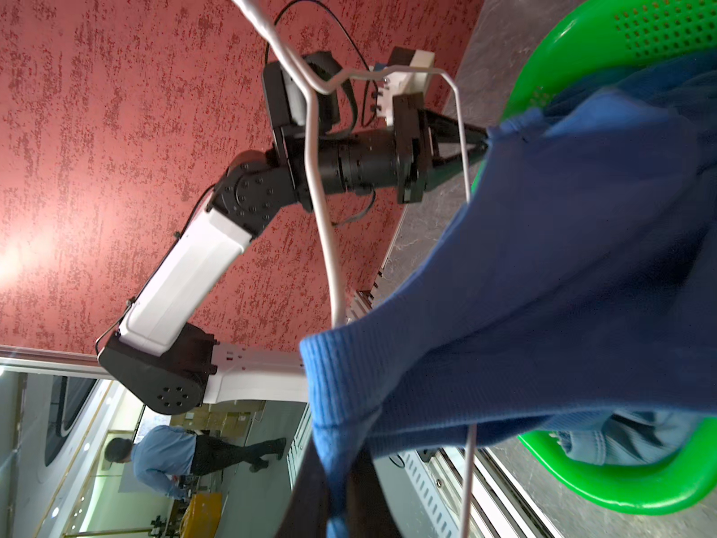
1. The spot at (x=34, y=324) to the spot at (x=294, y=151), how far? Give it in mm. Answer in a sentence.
distance from the spot at (x=34, y=324) to the spot at (x=294, y=151) is roughly 706 mm
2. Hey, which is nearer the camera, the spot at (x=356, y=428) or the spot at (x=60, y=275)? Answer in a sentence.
Looking at the spot at (x=356, y=428) and the spot at (x=60, y=275), what sits nearer the lens is the spot at (x=356, y=428).
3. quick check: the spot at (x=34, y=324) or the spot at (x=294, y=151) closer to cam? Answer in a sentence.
Of the spot at (x=294, y=151) and the spot at (x=34, y=324), the one nearer the lens is the spot at (x=294, y=151).
